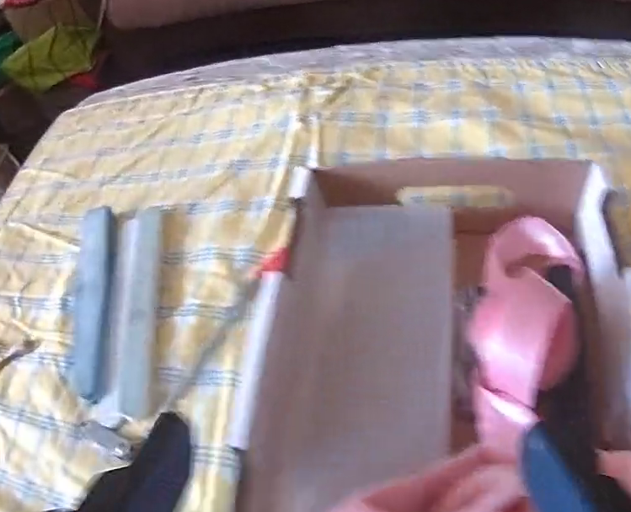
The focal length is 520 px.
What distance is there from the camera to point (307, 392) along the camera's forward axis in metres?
0.234

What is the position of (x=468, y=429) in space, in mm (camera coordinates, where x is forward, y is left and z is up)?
(222, -70, -80)

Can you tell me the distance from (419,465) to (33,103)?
61.16 inches

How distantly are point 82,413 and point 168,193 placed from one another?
0.195 m

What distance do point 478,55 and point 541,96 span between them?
9.4 centimetres

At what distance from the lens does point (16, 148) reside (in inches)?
50.27

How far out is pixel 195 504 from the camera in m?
0.251

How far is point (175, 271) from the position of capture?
1.190ft

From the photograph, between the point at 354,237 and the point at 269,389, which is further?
the point at 354,237

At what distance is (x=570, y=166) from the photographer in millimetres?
269

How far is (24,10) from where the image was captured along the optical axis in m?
1.123

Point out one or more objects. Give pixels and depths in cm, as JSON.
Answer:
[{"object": "box", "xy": [370, 361], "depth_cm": 23.7}]

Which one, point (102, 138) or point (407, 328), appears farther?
point (102, 138)

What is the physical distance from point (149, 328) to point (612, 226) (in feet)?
0.959

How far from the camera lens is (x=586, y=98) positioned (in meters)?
0.389

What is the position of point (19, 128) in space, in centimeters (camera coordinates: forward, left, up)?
(137.4, 91.1, 39.6)

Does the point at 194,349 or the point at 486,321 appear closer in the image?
the point at 486,321

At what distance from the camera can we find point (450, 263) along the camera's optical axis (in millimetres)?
263
